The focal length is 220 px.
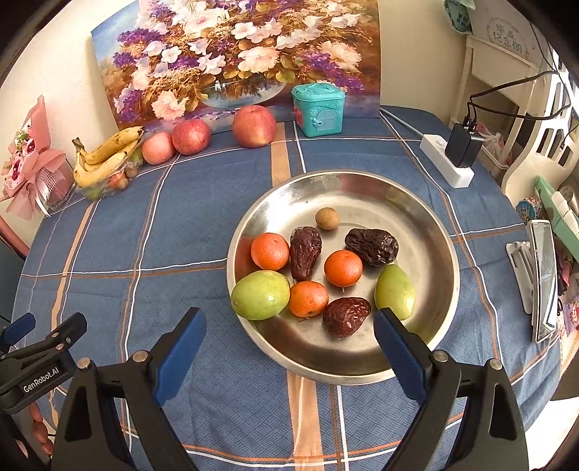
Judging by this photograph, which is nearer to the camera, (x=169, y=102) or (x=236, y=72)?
(x=236, y=72)

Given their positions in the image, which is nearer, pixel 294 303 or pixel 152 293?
pixel 294 303

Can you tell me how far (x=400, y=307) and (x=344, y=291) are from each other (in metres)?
0.06

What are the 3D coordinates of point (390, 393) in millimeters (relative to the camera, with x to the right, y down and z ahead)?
(93, 132, 156)

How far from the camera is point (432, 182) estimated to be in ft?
0.91

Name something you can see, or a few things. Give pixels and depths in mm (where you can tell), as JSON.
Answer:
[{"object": "steel plate", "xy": [416, 241], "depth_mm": 228}, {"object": "small brown longan", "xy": [326, 218], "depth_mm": 241}, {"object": "charger", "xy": [463, 145], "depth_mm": 229}, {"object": "stand", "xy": [543, 279]}]

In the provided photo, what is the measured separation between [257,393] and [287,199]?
21.2cm

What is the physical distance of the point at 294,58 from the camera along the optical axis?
0.989 feet

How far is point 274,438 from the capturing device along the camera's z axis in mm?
144

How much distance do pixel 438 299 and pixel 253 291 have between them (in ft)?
0.58

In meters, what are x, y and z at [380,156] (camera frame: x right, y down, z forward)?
(0.148, -0.148, 0.315)

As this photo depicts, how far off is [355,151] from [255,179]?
0.553 feet

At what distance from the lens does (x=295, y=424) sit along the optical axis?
0.15 metres

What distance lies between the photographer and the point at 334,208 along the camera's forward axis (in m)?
0.27

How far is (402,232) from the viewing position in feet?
0.79

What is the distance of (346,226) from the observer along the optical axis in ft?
0.84

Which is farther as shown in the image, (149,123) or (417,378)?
(149,123)

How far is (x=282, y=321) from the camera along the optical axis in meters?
0.20
